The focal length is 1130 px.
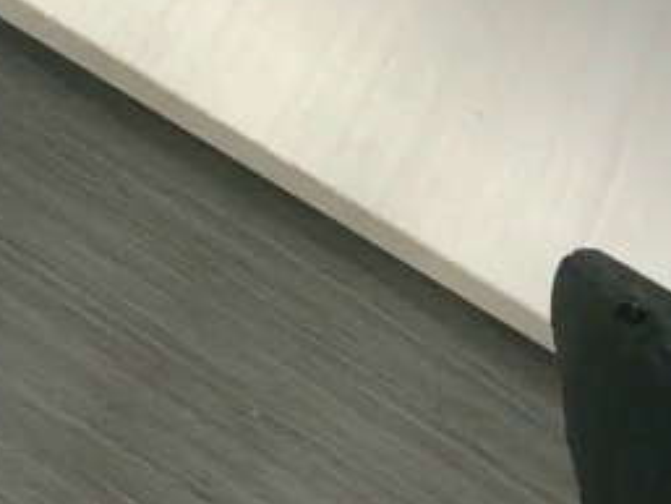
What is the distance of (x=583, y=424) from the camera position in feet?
0.460

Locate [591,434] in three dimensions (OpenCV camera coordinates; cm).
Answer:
(3.0, 2.1, 13.6)

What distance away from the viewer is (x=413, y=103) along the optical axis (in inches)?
14.46

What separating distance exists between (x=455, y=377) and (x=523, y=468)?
39mm

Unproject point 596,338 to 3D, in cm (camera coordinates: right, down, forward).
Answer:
(3.0, 1.0, 13.2)

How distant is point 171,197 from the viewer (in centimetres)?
39.7

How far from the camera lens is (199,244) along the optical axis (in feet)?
1.293

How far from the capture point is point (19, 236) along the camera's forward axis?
14.68 inches

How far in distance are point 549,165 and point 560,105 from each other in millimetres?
24

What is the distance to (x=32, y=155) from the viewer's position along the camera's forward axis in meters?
0.384

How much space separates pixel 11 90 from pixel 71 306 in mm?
82

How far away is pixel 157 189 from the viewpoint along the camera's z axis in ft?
1.301

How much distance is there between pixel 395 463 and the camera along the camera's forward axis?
390 mm

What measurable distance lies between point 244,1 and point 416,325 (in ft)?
0.434

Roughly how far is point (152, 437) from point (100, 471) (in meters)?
0.020

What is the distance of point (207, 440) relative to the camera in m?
0.371

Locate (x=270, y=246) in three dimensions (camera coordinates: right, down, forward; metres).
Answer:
(-0.024, -0.002, 0.404)
